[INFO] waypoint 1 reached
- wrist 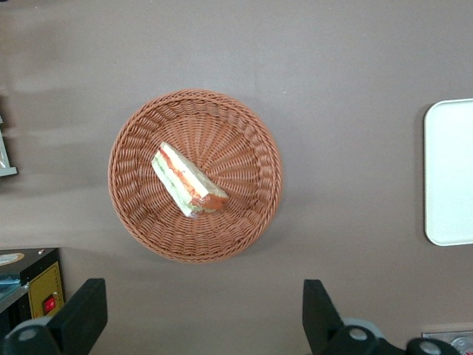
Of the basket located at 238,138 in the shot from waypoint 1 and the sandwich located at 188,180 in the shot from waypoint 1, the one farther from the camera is the basket.
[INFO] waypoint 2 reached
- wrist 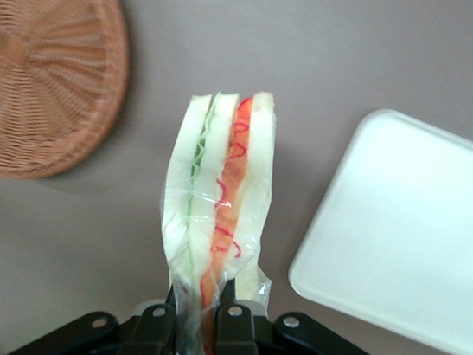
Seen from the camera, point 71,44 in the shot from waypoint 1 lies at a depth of 58.5 cm.
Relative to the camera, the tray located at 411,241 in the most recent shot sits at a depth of 43.7 cm.
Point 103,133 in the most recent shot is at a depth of 37.5 cm.
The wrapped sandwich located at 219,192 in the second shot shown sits 14.4 cm from the camera.
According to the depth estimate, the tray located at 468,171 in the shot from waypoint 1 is 61.2 cm from the camera.
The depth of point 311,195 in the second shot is 43.2 cm.
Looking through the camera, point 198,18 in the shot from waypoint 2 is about 38.5 cm away.
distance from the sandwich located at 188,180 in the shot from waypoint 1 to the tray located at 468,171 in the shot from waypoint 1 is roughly 50.6 cm
